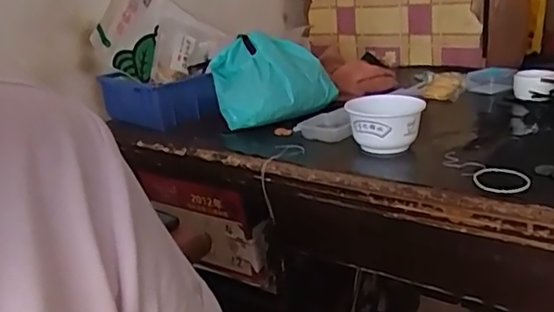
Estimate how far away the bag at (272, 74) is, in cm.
100.2
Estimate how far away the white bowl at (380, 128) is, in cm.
83.3
